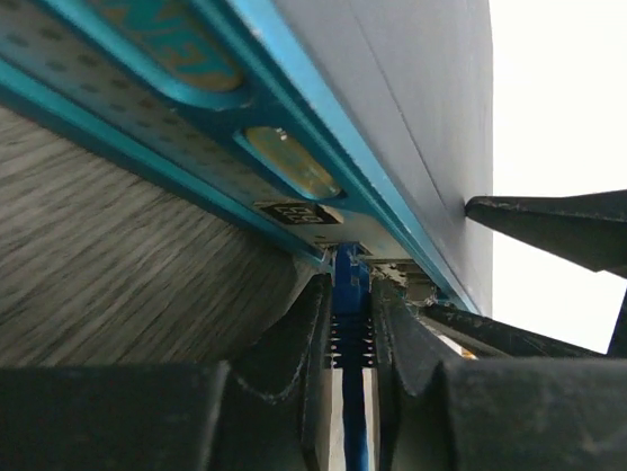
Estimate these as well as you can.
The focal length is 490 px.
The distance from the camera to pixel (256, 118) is 2.9 inches.
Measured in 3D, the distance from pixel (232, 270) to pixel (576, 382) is 3.8 inches.
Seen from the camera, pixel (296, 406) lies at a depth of 2.5 inches.
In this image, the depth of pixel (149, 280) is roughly 3.7 inches.
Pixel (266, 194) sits 4.1 inches from the camera.
